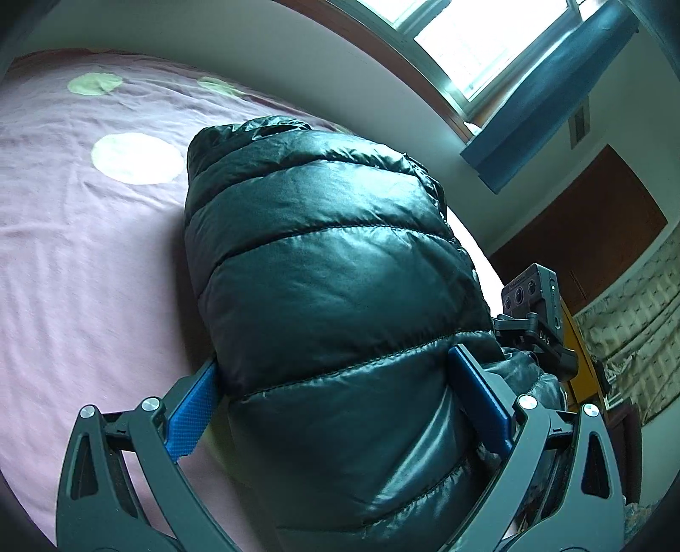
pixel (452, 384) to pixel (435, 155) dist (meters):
1.00
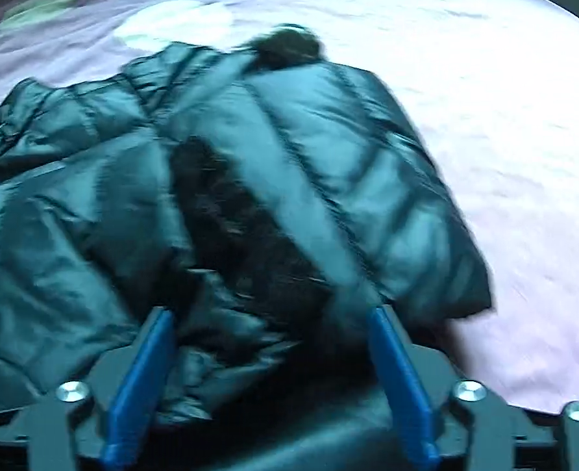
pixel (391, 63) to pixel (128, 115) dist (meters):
0.23
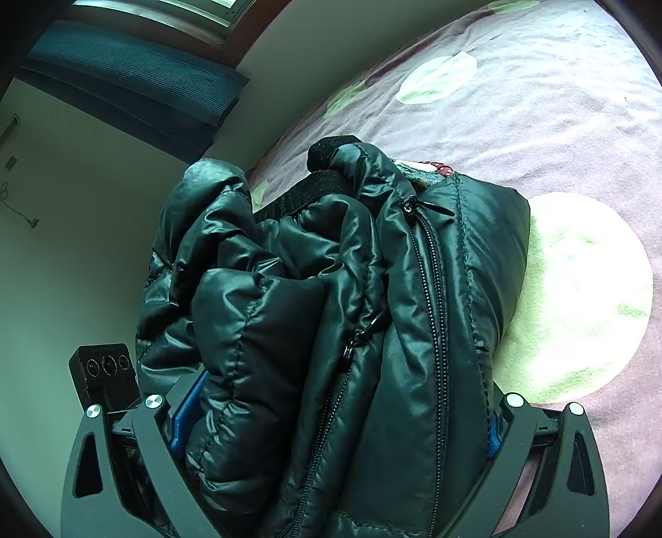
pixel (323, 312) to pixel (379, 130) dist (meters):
0.29
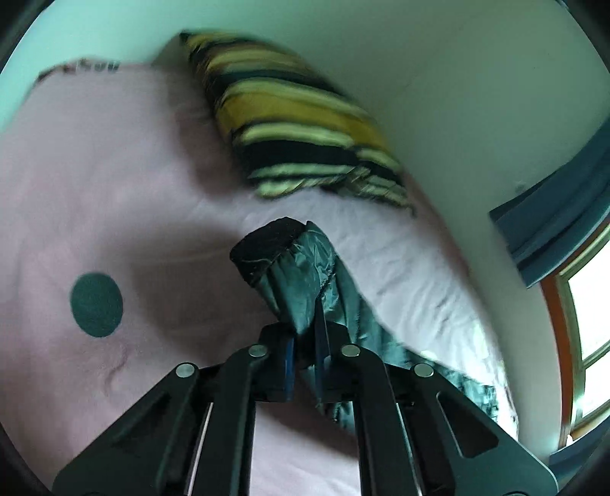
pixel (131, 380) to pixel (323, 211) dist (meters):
0.25
